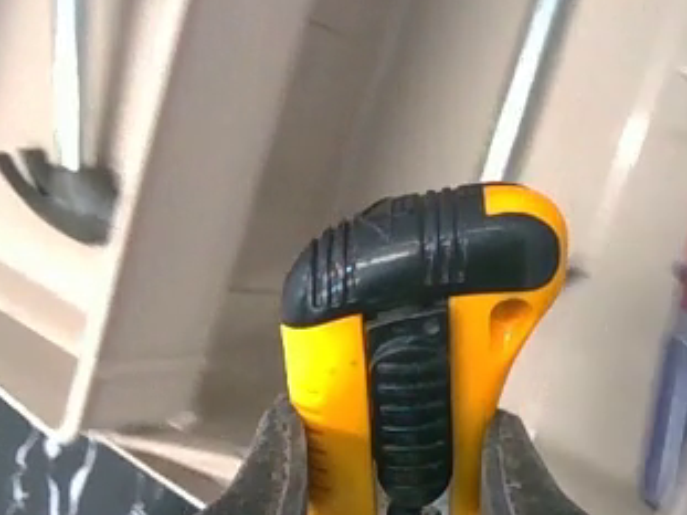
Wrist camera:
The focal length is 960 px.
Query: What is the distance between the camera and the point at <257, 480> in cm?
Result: 10.7
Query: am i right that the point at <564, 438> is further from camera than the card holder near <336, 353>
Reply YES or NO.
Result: no card holder in this image
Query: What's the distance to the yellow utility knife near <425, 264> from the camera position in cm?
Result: 12.0
